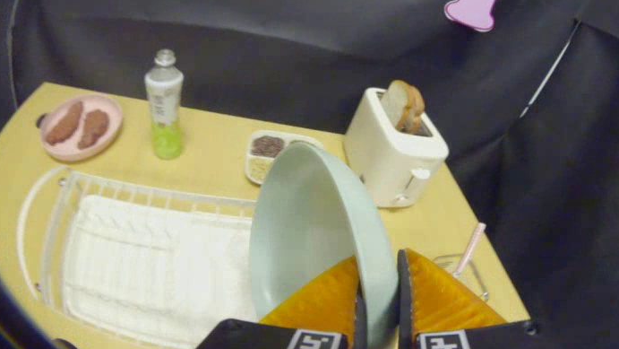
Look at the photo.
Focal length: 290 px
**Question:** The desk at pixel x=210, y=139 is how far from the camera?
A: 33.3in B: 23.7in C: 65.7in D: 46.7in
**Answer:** B

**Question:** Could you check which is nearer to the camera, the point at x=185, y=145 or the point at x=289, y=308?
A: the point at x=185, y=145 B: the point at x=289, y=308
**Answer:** B

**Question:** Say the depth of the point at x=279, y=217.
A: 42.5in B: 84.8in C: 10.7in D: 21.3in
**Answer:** C

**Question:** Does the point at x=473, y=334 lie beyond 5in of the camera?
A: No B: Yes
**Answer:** A

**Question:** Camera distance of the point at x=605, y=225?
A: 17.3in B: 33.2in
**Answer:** A

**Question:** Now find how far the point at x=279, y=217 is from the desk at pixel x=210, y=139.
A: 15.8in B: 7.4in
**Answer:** A

